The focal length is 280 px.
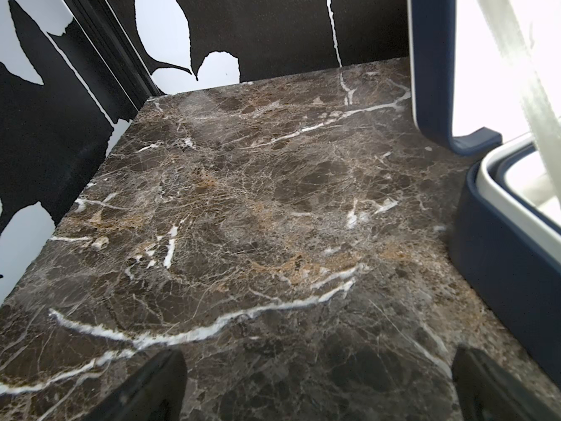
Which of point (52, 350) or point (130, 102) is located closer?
point (52, 350)

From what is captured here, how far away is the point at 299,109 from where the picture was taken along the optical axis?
325 millimetres

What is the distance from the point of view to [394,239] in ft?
0.633

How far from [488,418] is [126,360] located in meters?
0.200

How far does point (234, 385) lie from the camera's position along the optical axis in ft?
0.551

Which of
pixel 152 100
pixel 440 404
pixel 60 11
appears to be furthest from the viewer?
pixel 152 100

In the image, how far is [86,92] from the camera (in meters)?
0.378

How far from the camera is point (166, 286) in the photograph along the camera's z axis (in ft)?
0.734

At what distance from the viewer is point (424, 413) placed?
13.3 cm

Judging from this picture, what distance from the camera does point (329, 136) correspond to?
0.923 feet

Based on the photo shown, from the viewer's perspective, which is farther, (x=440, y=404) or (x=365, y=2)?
(x=365, y=2)

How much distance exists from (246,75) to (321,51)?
116 millimetres

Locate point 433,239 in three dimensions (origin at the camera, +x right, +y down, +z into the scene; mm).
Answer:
(107, 19, 184)

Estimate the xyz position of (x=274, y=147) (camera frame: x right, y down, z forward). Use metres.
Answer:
(-0.005, -0.061, 0.293)

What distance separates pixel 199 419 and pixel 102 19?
44.5 centimetres

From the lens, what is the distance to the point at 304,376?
0.522 ft

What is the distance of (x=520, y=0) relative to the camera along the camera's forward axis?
11.8cm

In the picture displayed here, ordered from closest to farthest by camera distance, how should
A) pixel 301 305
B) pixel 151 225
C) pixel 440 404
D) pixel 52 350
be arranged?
pixel 440 404
pixel 301 305
pixel 52 350
pixel 151 225

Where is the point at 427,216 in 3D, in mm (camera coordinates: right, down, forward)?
(109, 4, 196)

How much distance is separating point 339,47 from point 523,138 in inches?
12.15

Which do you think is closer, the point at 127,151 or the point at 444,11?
the point at 444,11

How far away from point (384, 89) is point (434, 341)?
25.7 cm

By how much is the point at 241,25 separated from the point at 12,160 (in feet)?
0.935
